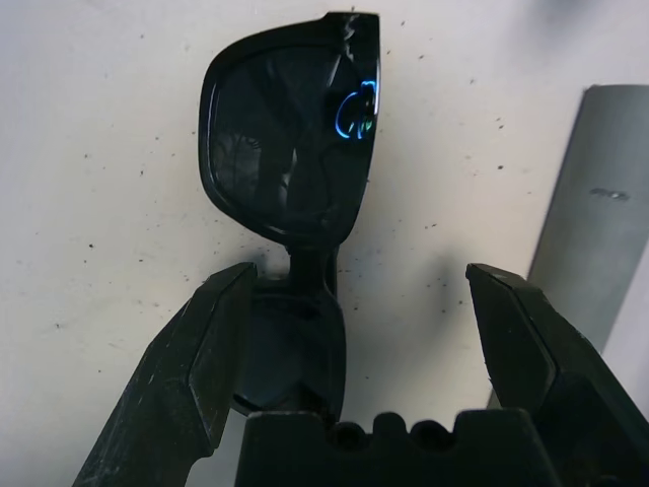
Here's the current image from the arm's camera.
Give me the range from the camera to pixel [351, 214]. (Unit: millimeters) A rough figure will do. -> 121
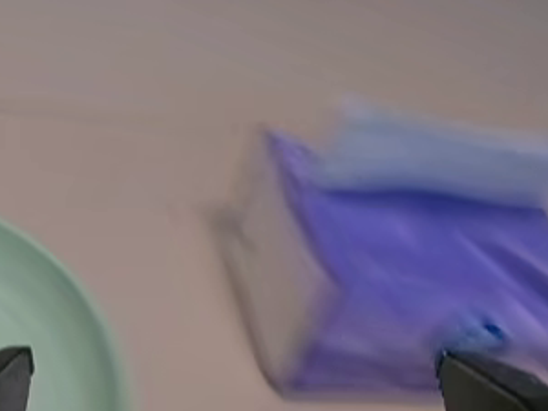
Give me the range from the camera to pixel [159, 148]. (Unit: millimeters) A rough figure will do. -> 379
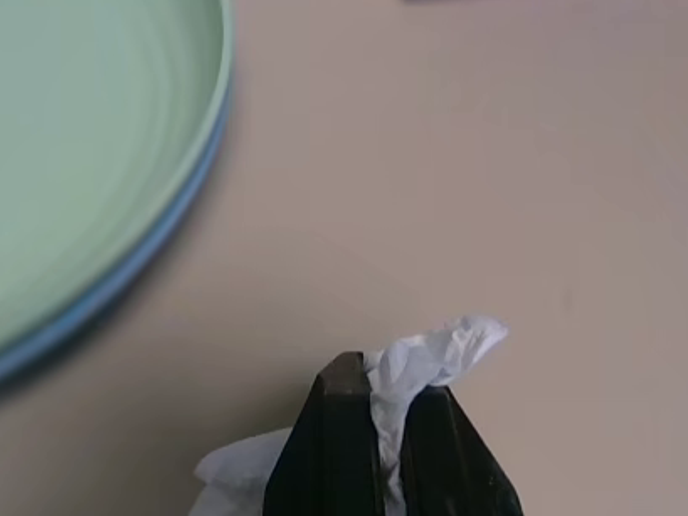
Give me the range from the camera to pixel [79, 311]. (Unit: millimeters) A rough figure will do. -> 132
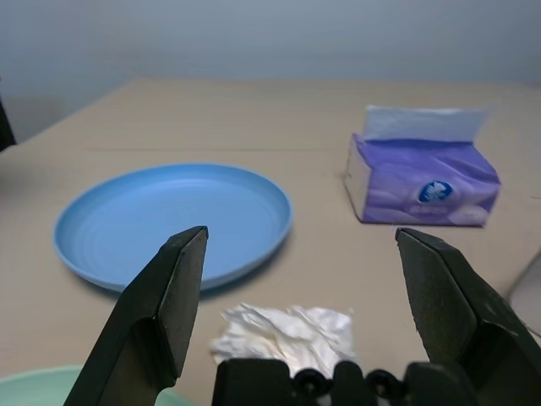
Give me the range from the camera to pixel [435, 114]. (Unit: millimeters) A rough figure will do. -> 286
